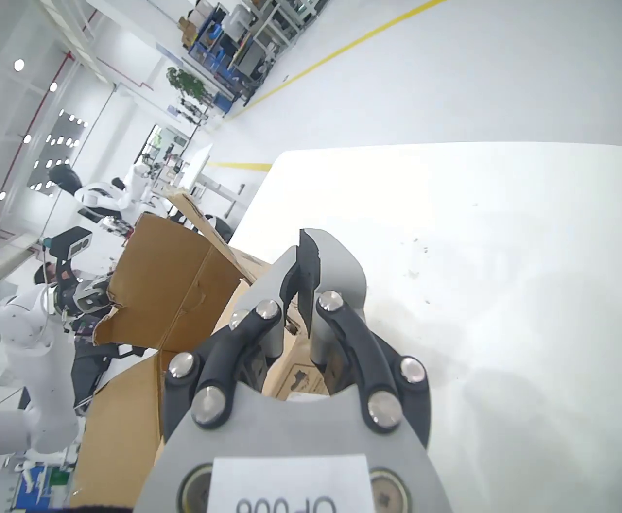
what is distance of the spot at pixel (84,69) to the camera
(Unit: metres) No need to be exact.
~5.4 metres

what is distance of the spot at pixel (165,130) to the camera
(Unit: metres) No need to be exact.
~6.5 metres

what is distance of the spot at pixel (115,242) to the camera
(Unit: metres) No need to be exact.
~5.9 metres

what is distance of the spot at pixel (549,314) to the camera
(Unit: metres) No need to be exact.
~0.2 metres

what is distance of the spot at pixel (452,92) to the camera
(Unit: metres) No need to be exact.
~1.1 metres

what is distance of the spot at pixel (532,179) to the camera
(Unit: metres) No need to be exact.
~0.2 metres

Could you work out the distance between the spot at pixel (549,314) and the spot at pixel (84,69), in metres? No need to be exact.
~9.0 metres

